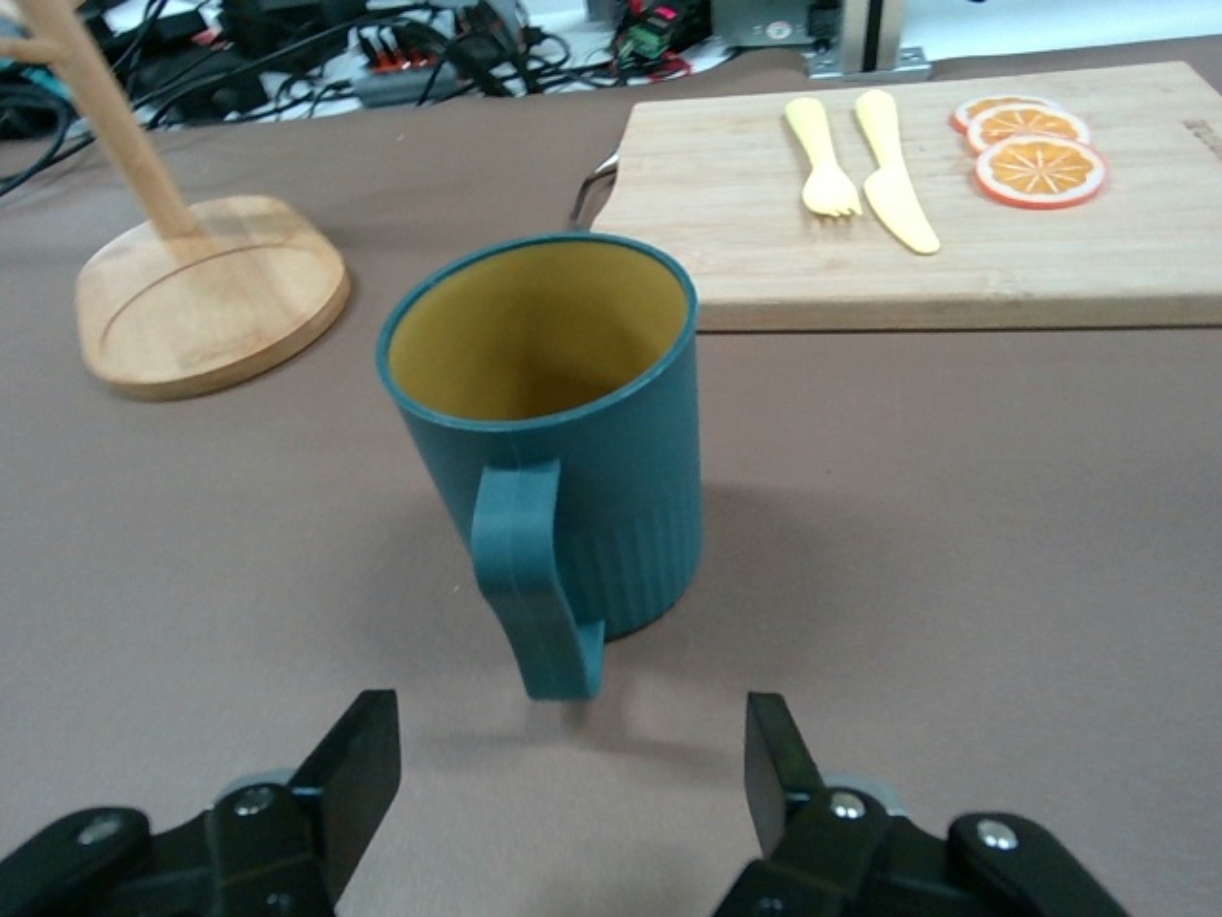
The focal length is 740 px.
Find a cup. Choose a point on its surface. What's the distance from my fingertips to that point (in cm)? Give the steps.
Where the fingertips would meet: at (570, 746), depth ≈ 16.4 cm
Cup: at (537, 363), depth ≈ 25.0 cm
Forward = object depth - fingertip depth = 25.0 - 16.4 = 8.6 cm
Right of the fingertips ≈ -1.6 cm
Down from the fingertips ≈ -9.7 cm
Distance = √(forward² + right² + down²) = √(8.6² + (-1.6)² + (-9.7)²) = 13.1 cm
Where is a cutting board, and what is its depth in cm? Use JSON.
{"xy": [711, 180], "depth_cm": 40.4}
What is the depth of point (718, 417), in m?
0.296
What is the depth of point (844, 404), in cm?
29.2
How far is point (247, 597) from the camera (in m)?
0.263
